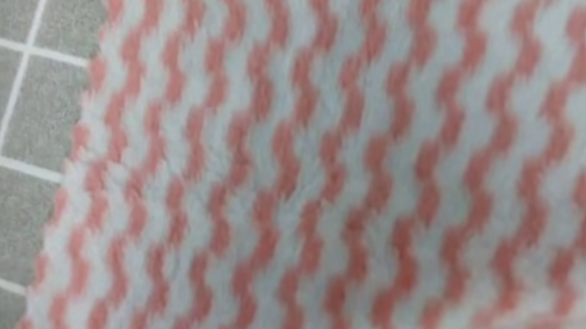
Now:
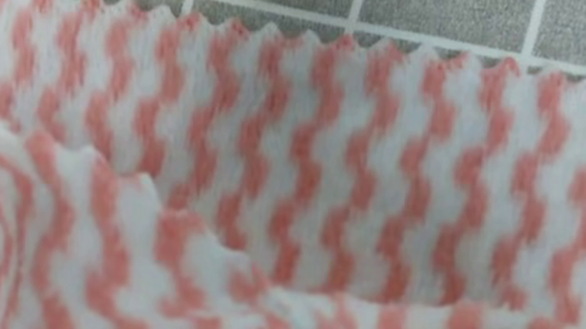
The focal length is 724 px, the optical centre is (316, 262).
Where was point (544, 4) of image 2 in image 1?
out of view
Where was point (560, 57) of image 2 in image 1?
out of view
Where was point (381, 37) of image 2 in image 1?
out of view
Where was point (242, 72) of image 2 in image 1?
out of view
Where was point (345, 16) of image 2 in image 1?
out of view
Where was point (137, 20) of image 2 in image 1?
out of view
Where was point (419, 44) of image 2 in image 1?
out of view
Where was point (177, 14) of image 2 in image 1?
out of view
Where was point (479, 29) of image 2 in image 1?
out of view
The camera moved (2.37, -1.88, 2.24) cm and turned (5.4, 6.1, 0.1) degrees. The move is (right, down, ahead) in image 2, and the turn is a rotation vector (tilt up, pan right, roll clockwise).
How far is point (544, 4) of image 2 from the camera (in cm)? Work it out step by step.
In image 1: out of view, so can't triangulate
Depth ≈ 19.2 cm
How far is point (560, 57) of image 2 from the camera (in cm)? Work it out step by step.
In image 1: out of view, so can't triangulate
Depth ≈ 19.0 cm
